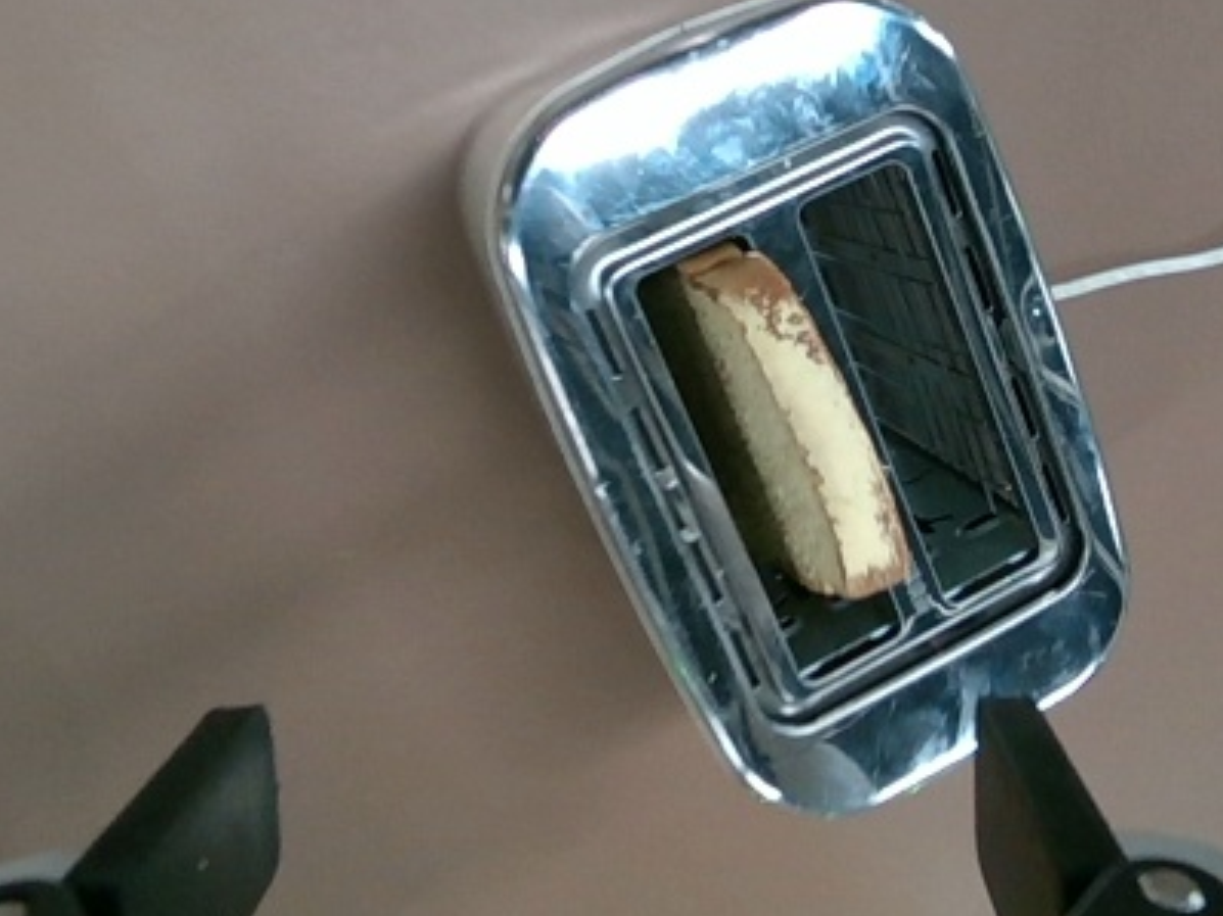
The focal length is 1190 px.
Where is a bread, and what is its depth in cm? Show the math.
Position in the image: (783, 418)
Endpoints: (702, 252), (857, 599)
Size in the image = √((857 - 702)² + (599 - 252)²) = 380 px
Physical size ≈ 10.3 cm
Distance from the camera = focal length · physical size / size in the image = 1190 · 10.3 / 380 = 32.3 cm
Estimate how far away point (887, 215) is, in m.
0.380
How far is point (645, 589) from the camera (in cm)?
34.1
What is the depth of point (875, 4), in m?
0.339
